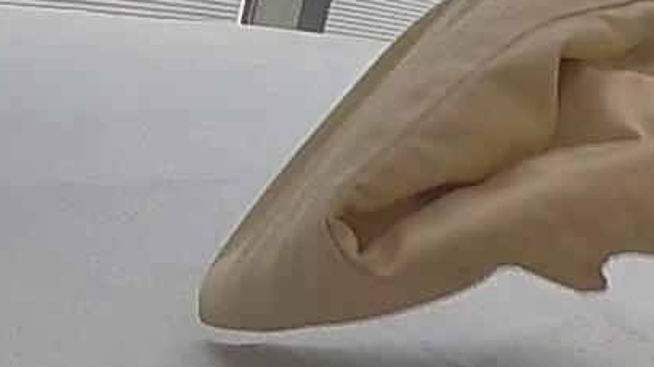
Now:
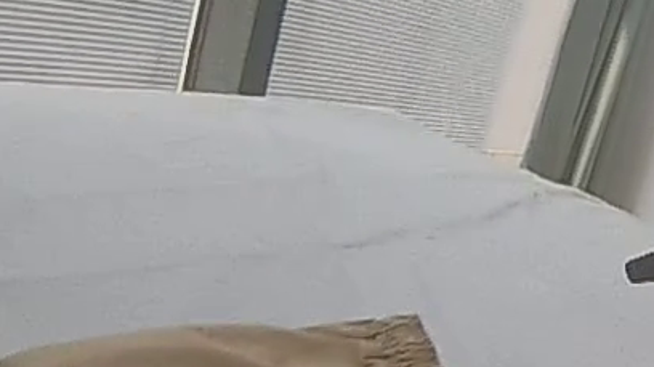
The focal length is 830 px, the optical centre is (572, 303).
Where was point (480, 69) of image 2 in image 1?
hidden
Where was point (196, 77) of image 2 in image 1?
[255, 13]
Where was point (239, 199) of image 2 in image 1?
[300, 128]
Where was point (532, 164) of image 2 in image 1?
hidden
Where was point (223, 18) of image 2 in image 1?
out of view
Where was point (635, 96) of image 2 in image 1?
out of view
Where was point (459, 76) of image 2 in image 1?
hidden
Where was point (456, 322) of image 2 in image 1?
hidden
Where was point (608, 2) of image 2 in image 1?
out of view
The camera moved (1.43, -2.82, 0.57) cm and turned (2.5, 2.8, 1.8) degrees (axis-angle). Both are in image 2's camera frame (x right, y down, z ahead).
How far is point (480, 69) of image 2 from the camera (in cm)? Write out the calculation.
Match in image 1: hidden, so can't triangulate
Estimated depth ≈ 205.4 cm
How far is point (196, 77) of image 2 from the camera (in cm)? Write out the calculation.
Match in image 1: (255, 13)
Lens distortion: too large to triangulate
Estimated depth ≈ 143.8 cm
